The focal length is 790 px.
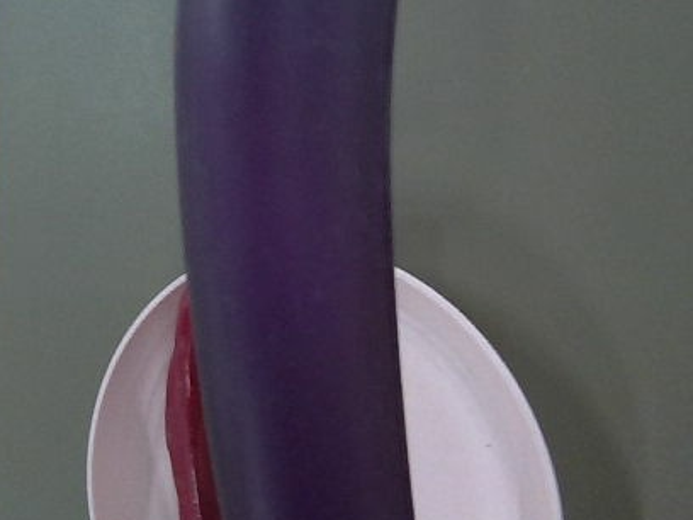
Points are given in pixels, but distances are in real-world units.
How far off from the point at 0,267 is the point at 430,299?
248 millimetres

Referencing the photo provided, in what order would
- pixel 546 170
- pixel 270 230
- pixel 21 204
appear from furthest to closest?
1. pixel 21 204
2. pixel 546 170
3. pixel 270 230

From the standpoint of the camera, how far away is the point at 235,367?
4.96 inches

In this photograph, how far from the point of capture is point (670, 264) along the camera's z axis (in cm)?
28.2

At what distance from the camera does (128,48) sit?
14.87 inches

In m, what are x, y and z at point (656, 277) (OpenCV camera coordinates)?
(0.107, 0.006, 0.283)

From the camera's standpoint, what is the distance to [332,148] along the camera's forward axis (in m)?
0.116

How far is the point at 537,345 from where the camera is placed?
297mm

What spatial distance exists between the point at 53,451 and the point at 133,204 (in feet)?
0.433

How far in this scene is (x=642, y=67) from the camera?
0.943 feet

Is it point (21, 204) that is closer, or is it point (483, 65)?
point (483, 65)

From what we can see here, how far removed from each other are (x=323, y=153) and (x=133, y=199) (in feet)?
0.910

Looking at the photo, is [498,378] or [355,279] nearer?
[355,279]

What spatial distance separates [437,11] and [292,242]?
22.6cm

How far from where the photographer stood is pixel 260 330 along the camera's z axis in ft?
0.401

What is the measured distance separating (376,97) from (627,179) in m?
0.194

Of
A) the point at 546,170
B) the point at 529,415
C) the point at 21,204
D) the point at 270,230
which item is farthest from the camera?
the point at 21,204

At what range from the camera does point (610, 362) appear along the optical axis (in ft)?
0.943

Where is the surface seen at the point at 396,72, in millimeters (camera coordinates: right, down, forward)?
(20, -77, 323)

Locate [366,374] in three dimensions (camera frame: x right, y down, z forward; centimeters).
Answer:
(0.3, 1.8, 12.7)

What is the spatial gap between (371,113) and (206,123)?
2.5 cm

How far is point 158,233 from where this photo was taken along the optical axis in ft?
1.208
